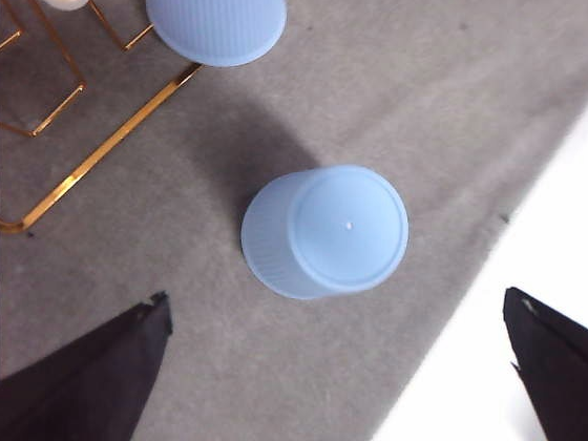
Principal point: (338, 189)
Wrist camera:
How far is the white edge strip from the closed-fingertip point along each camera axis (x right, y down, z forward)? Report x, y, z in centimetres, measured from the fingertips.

20.1, 2.3, 27.2

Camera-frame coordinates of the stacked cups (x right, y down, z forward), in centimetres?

-0.6, 1.9, 21.0

